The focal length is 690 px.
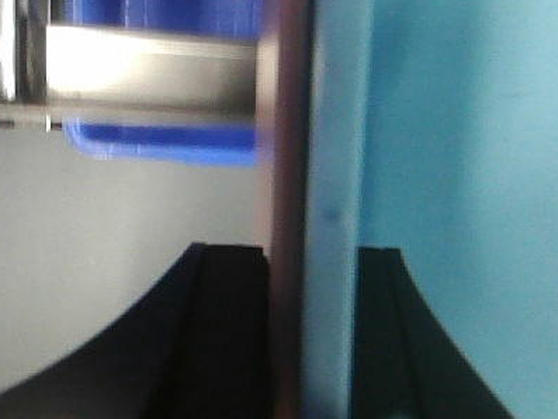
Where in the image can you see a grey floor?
[17,259]

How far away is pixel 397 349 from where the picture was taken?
0.09m

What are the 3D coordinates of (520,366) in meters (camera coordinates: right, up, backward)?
(0.069, -0.045, -0.205)

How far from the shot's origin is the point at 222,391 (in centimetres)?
7.9

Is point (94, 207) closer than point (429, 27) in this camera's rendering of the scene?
No

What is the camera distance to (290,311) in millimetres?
86

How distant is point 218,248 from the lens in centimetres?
11.5

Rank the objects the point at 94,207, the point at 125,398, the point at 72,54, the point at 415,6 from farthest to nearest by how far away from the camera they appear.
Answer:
the point at 94,207 > the point at 72,54 > the point at 415,6 > the point at 125,398

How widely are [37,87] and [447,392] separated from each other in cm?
23.6

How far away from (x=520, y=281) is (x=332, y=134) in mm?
139

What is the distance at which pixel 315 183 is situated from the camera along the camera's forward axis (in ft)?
0.27

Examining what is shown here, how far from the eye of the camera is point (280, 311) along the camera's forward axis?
8.9 centimetres

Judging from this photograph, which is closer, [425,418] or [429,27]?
[425,418]

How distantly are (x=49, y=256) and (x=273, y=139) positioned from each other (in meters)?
0.96

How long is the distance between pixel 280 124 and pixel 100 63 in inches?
7.98

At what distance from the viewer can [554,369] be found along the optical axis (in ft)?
0.68

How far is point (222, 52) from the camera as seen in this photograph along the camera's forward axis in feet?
0.92

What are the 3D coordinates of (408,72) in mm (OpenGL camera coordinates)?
(36, 38, -192)
